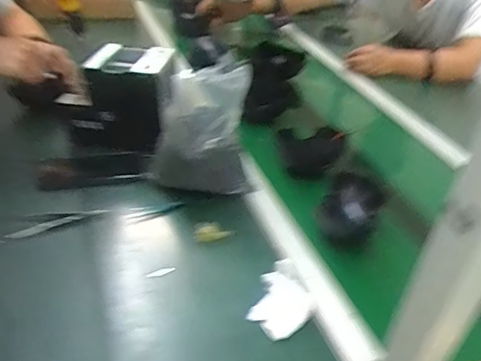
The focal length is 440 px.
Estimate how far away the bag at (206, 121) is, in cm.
67.5
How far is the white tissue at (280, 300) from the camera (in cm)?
52.6
